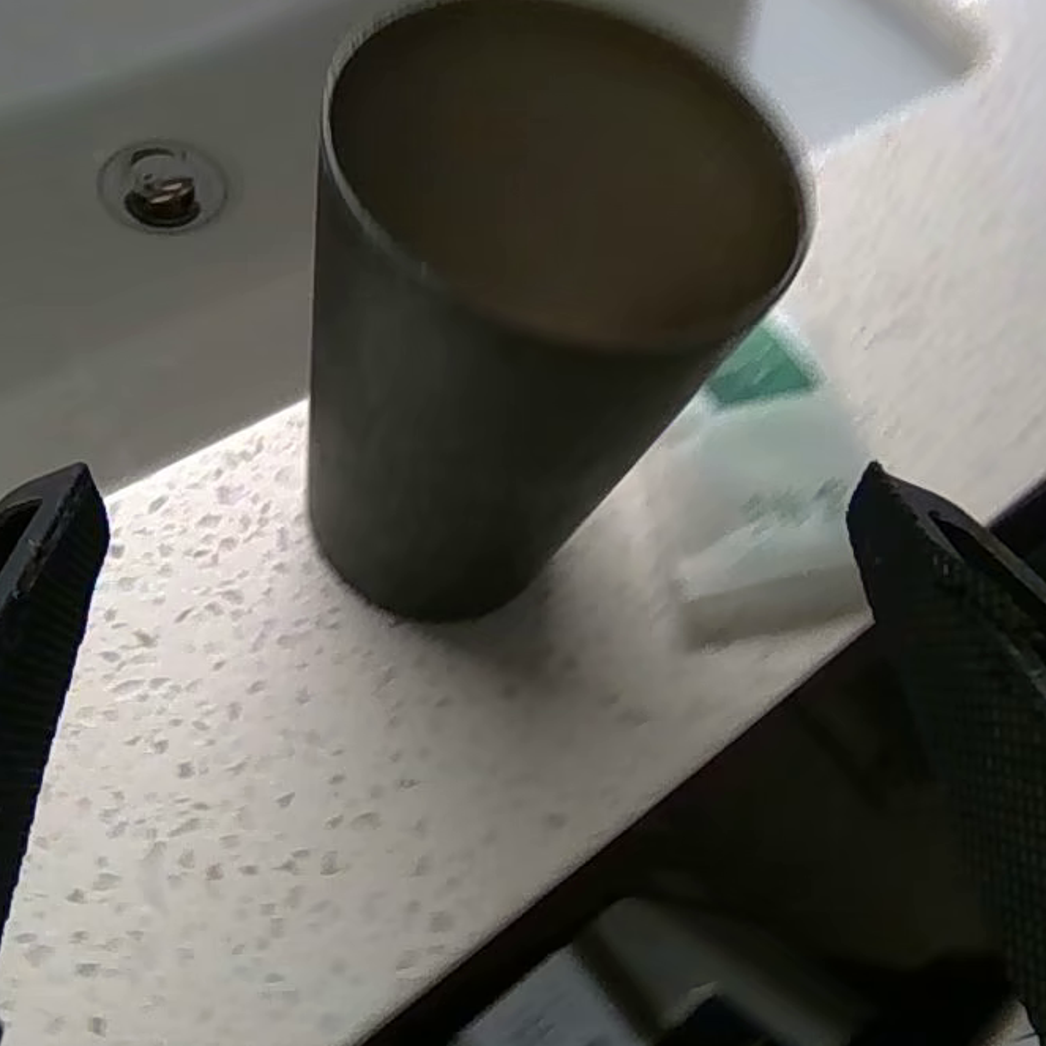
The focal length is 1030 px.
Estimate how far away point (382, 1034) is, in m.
0.199
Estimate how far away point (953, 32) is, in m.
0.409
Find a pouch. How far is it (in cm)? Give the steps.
Position in the image: (775, 493)
Edges: (648, 500), (872, 459)
Size in pixels = sqrt((872 - 648)^2 + (500 - 459)^2) = 228 px
Real size ≈ 5.7 cm
Depth = focal length * real size / size in pixels = 1030 * 5.7 / 228 = 25.8 cm
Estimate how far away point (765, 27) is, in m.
0.486
